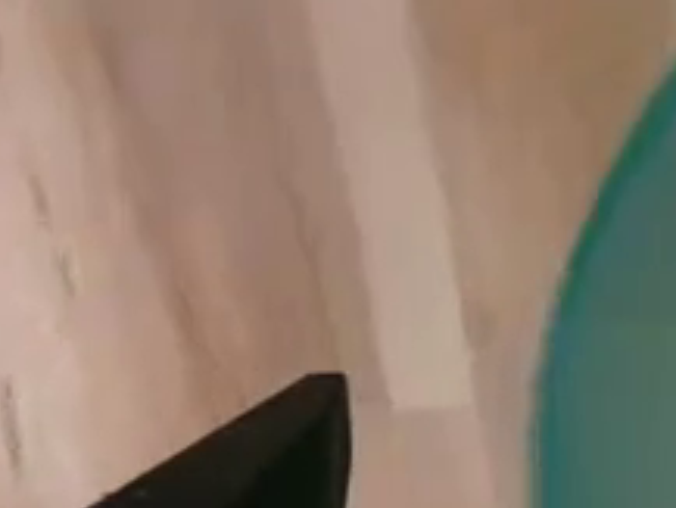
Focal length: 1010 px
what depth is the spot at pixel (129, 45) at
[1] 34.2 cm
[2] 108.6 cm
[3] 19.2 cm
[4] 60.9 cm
[3] 19.2 cm
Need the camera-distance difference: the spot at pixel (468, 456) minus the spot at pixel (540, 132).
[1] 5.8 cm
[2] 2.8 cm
[2] 2.8 cm
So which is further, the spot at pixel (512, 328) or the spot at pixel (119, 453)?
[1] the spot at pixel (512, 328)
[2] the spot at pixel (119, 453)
[2] the spot at pixel (119, 453)
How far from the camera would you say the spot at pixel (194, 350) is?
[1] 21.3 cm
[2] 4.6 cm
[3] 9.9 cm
[1] 21.3 cm
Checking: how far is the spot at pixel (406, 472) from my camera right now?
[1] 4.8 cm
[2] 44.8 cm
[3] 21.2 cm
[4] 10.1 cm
[3] 21.2 cm
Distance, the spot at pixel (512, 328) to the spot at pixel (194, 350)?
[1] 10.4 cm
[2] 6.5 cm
[2] 6.5 cm
